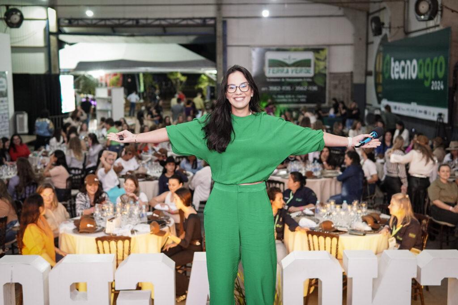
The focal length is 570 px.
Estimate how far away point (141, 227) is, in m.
5.36
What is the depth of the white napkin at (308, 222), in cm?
546.5
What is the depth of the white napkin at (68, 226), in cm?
541.4
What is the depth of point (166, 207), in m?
6.27
